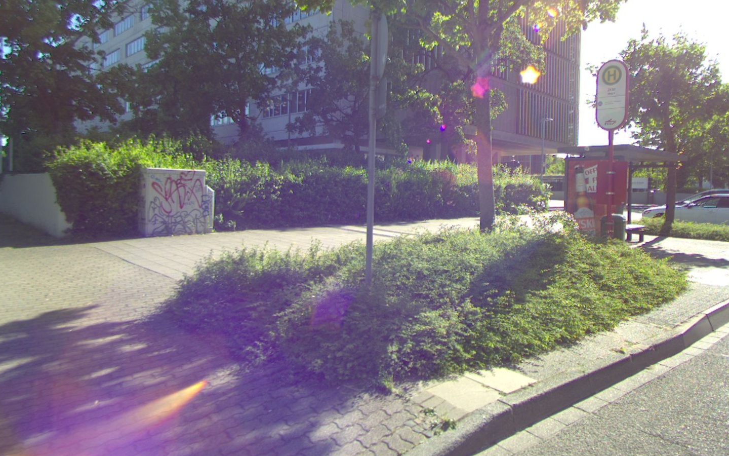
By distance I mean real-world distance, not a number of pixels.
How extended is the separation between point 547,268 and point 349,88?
16.0 meters

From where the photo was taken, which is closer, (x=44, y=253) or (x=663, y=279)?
(x=663, y=279)

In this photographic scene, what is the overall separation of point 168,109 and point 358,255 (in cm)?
3839

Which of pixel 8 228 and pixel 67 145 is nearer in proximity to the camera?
pixel 8 228

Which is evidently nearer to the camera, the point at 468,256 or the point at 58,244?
the point at 468,256

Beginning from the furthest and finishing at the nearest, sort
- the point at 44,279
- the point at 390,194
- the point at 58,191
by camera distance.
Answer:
the point at 390,194 > the point at 58,191 > the point at 44,279

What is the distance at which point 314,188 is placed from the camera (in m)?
15.2

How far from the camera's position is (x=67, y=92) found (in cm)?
1747

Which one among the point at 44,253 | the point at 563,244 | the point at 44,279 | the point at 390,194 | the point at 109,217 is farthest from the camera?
the point at 390,194

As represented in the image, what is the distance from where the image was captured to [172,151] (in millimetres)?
14621

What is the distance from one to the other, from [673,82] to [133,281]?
1626 centimetres

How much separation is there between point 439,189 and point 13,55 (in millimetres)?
14131

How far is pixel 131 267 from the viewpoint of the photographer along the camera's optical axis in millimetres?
7857

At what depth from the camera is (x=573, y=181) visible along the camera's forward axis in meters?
11.8

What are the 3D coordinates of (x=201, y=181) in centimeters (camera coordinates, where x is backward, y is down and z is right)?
(-1215, -109, -393)

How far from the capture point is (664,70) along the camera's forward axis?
47.6ft

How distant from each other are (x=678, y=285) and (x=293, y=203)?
10.3 metres

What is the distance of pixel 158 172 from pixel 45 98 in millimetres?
7014

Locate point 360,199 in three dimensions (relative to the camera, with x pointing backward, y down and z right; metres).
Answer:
(-16.35, -0.91, -0.14)

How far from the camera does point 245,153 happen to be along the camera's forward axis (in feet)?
54.9

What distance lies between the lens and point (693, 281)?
7.44 m

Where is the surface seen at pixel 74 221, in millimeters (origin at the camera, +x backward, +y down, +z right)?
(-10821, -148, -6197)

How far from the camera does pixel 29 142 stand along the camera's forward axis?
43.9ft
